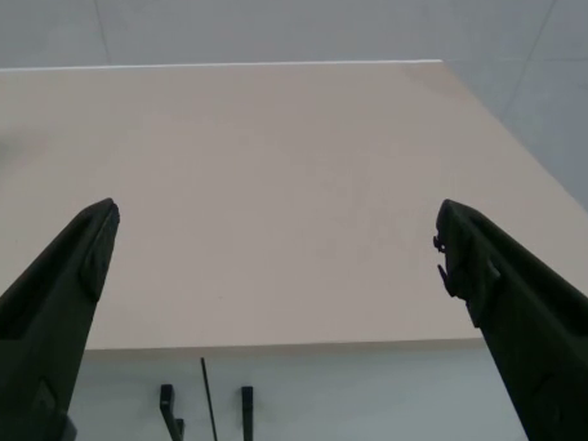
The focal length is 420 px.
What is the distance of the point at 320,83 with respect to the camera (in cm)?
63.7

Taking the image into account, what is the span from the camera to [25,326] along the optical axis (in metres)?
0.072

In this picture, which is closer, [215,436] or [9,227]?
[9,227]

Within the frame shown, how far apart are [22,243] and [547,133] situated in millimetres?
1062

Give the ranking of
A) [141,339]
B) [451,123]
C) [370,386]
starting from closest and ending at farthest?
[141,339]
[370,386]
[451,123]

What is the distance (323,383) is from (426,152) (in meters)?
0.295

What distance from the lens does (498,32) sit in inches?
32.39

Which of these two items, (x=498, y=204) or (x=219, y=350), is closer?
(x=219, y=350)

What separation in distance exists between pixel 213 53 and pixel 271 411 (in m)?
0.618

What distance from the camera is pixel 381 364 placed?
388 mm

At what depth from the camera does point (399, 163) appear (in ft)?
1.657

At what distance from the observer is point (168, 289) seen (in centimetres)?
35.5

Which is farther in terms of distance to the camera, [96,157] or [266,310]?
[96,157]

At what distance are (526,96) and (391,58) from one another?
323 millimetres

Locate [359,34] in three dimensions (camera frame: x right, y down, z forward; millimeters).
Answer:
(116, -341, 783)

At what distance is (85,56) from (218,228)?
1.783 feet

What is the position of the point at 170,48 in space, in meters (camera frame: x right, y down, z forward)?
(-0.226, -0.314, 0.748)

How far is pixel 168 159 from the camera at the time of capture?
0.481m

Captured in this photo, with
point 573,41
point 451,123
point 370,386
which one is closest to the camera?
point 370,386

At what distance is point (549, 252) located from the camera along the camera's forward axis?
0.429 meters

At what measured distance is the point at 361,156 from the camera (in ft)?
1.669

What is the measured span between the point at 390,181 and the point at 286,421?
0.292 metres

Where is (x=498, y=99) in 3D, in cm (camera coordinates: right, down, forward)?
(42.5, -25.3, 92.6)
